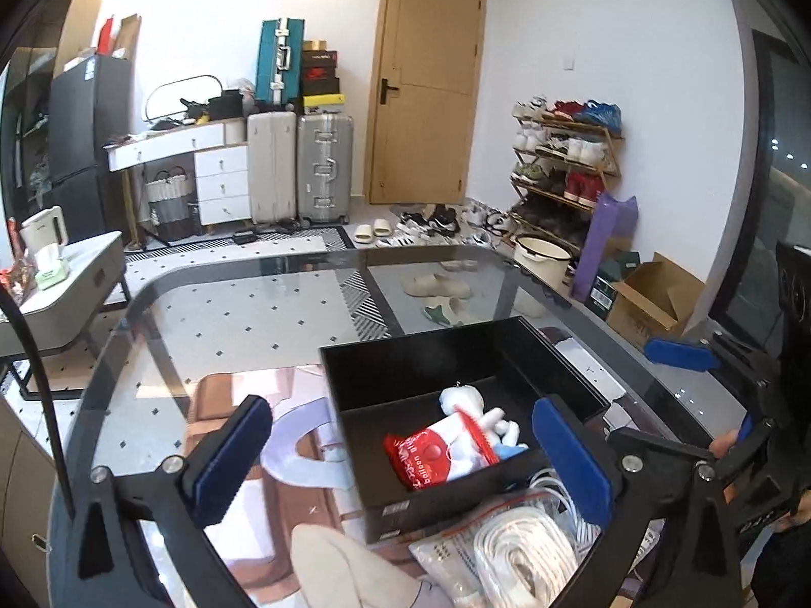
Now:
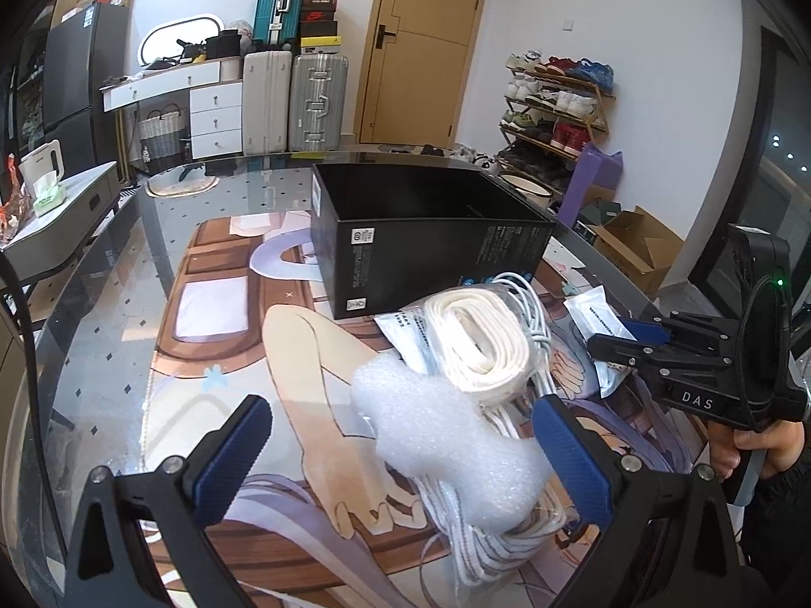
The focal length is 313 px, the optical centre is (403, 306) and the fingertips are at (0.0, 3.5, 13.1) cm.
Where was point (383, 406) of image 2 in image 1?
out of view
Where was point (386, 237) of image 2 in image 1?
[420, 499]
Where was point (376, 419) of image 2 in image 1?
out of view
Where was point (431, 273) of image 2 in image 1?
[469, 498]
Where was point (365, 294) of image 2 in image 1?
[399, 527]
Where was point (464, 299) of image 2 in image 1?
[514, 532]
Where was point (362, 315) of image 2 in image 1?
[394, 538]
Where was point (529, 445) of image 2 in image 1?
out of view
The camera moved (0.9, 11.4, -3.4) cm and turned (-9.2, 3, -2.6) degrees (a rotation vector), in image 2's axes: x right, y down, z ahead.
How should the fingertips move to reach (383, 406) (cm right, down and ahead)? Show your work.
In image 1: out of view, so can't triangulate
Estimated depth ≈ 12.4 cm
Right of the camera = (x - centre x) · depth / focal length = (383 - 403) · 12.4 / 313 = -0.8 cm
Down from the camera = (y - centre y) · depth / focal length = (406 - 306) · 12.4 / 313 = 4.0 cm
Offset = (right, down, depth) - fingertips = (-0.8, 4.0, 12.4) - (0.0, 3.5, 13.1) = (-0.8, 0.5, -0.7) cm
Between the fingers? yes
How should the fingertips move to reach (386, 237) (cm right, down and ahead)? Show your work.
In image 1: (420, 499)
Lens distortion: too large to triangulate
Estimated depth ≈ 18.1 cm
Right of the camera = (x - centre x) · depth / focal length = (386 - 403) · 18.1 / 313 = -1.0 cm
Down from the camera = (y - centre y) · depth / focal length = (237 - 306) · 18.1 / 313 = -4.0 cm
Offset = (right, down, depth) - fingertips = (-1.0, -4.0, 18.1) - (0.0, 3.5, 13.1) = (-1.0, -7.5, 5.0) cm
Between the fingers? no
